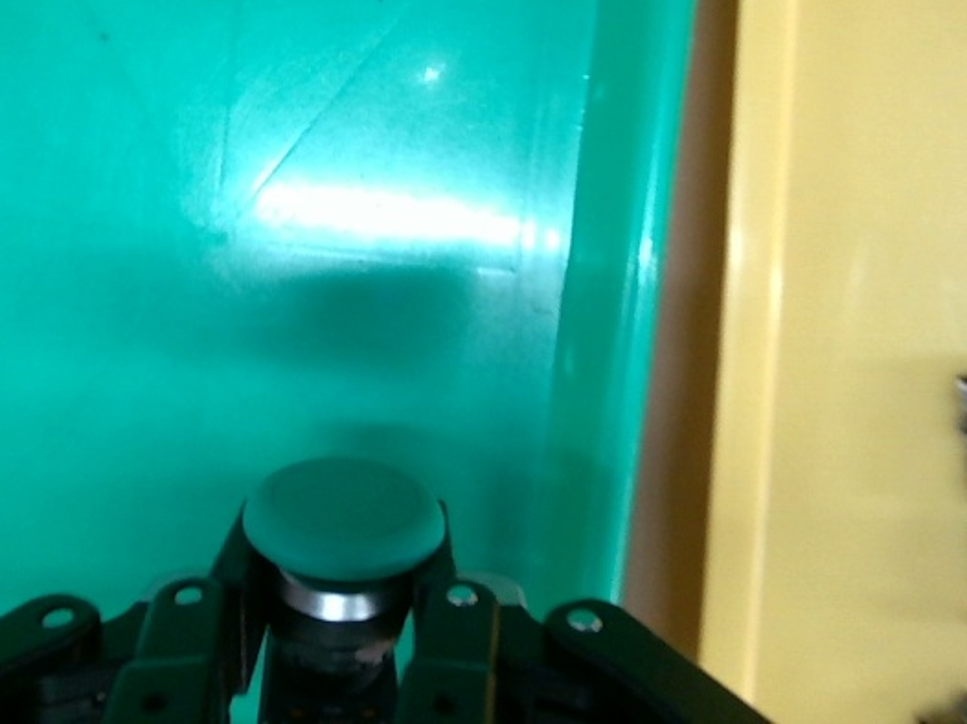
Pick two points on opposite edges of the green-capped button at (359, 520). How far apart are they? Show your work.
Physical size ≈ 3.7 cm
Endpoints: (243, 520), (442, 520)
Size in the image = 442 - 243 = 199 px
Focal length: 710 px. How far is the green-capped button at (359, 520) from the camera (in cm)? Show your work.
Distance from the camera = focal length × physical size / size in the image = 710 × 3.7 / 199 = 13.2 cm
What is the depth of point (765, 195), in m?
0.185
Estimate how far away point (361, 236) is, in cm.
21.6
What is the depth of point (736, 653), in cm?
19.1
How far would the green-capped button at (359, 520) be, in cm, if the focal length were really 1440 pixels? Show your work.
Distance from the camera = focal length × physical size / size in the image = 1440 × 3.7 / 199 = 26.8 cm
